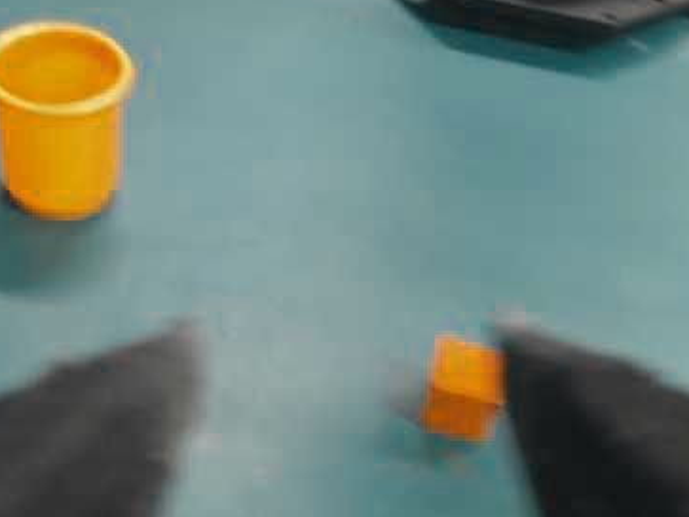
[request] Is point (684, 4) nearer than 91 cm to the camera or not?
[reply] Yes.
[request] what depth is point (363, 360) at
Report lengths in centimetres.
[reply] Maybe 48.2 cm.
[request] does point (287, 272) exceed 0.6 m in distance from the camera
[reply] No.
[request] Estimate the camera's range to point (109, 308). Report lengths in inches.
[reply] The camera is 19.1 in from point (109, 308).
